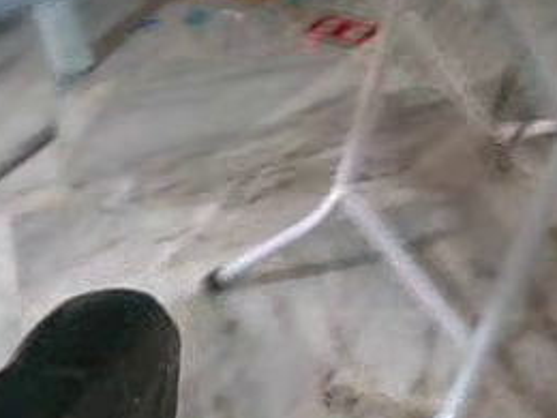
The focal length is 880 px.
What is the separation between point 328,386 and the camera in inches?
42.03

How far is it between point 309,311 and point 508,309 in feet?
1.310

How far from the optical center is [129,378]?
86 mm

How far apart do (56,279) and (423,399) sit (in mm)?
606

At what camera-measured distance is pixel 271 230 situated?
1.333 meters

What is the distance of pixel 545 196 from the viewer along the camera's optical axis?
30.26 inches

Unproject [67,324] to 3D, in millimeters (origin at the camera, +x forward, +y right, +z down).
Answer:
(93, -21, 12)

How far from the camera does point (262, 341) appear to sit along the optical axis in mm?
1155

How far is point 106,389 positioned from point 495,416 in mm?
955

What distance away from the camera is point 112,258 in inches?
53.59

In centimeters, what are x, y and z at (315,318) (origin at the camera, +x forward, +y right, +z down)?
(116.6, 5.3, 14.6)

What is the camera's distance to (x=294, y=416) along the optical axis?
41.04 inches

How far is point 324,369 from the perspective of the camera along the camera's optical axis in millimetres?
1092

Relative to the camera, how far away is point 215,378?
1.121m

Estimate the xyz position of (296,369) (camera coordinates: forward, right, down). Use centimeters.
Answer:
(110.3, 2.6, 20.3)
